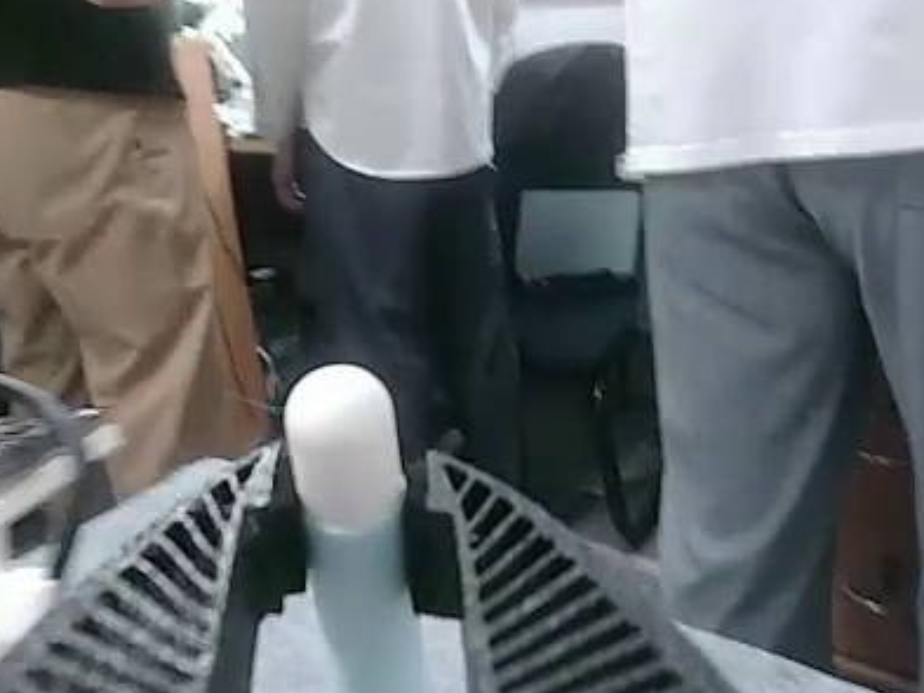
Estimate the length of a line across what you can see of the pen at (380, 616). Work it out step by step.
Physical span ≈ 1.2 cm
Opposite edges: (321, 625), (415, 612)
Span in pixels = √((415 - 321)² + (625 - 612)²) = 95 px
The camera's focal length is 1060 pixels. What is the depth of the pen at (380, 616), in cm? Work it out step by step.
Distance from the camera = focal length × physical span / span in pixels = 1060 × 1.2 / 95 = 13.4 cm
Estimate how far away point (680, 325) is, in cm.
78.1
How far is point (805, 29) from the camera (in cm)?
59.9
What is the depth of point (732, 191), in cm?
70.6
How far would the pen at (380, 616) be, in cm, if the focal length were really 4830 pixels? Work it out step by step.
Distance from the camera = focal length × physical span / span in pixels = 4830 × 1.2 / 95 = 61.0 cm
